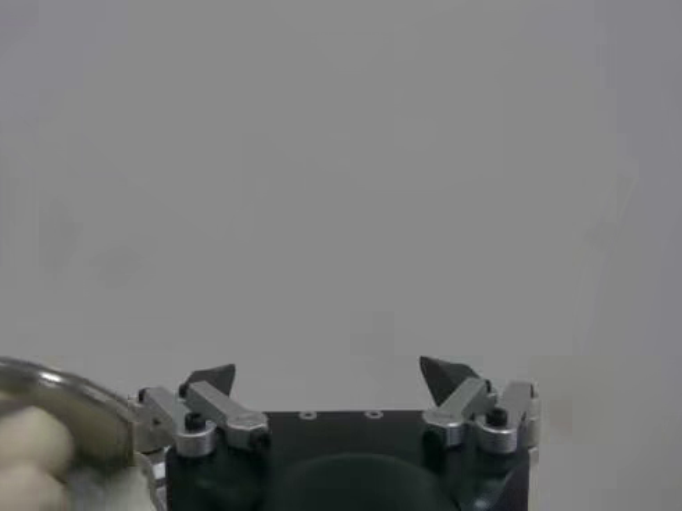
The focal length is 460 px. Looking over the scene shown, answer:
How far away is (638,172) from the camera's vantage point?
1.858 feet

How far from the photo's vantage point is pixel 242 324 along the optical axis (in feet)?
2.02

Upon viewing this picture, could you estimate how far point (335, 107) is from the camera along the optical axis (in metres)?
0.63

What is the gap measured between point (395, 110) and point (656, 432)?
49.3cm

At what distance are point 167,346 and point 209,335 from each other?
6.4 cm

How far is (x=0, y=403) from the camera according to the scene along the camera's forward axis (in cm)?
43.3

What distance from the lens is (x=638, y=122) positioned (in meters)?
0.57

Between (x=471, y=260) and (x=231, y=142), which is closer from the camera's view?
(x=471, y=260)

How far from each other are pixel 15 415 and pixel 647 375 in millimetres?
670

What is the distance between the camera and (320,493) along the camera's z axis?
12.5 centimetres

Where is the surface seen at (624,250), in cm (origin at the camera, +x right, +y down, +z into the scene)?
(33.1, -0.5, 55.7)

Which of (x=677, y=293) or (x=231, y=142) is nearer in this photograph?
(x=677, y=293)

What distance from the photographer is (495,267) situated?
0.57 m

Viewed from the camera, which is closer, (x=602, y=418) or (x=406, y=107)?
(x=602, y=418)

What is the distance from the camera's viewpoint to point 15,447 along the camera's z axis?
0.38 m

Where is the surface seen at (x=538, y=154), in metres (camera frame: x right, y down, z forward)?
(0.243, -0.124, 0.585)

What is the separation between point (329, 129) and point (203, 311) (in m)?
0.31

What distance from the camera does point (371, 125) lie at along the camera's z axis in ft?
2.06

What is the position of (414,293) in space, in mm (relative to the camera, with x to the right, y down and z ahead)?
(91, 48, 583)

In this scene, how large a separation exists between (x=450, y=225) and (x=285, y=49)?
1.090 feet

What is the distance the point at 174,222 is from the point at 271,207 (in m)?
0.14
